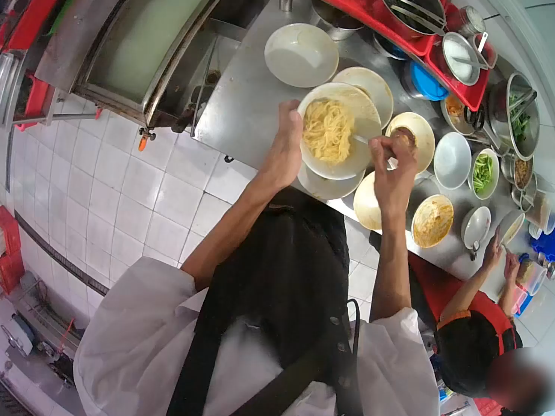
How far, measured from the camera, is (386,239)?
0.342 metres

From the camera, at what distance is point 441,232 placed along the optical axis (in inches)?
22.14

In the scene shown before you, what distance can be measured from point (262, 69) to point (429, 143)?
451mm

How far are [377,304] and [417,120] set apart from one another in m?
0.440

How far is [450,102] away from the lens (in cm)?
44.8

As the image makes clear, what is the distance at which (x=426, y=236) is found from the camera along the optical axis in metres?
0.575

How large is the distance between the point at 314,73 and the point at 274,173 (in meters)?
0.302

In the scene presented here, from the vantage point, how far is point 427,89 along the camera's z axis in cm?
41.2

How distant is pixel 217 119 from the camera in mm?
496

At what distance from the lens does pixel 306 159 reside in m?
0.346

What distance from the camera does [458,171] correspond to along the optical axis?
20.61 inches

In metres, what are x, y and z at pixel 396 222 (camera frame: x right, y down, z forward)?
(0.182, 0.022, 0.320)

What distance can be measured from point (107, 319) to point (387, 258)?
1.329 feet

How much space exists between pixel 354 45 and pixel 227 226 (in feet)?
1.832

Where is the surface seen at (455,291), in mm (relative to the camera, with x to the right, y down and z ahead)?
(672, 316, 638)

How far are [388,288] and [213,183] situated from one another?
4.073 feet

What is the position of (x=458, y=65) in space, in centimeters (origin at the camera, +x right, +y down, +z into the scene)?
(36.4, -28.7, 28.8)

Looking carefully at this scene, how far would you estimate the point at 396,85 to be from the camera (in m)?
0.483
